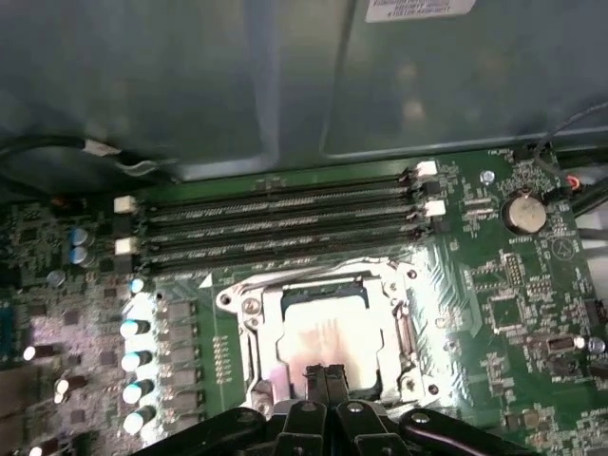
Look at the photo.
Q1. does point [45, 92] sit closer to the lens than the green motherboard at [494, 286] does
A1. yes

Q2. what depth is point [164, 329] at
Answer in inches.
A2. 7.1 inches, roughly.

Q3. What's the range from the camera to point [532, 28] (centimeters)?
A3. The camera is 11.6 centimeters from point [532, 28].

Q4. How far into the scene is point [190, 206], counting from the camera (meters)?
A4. Close to 0.192 meters.

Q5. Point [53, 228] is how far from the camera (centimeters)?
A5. Roughly 18.9 centimeters from the viewpoint.

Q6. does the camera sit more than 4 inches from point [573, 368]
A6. yes

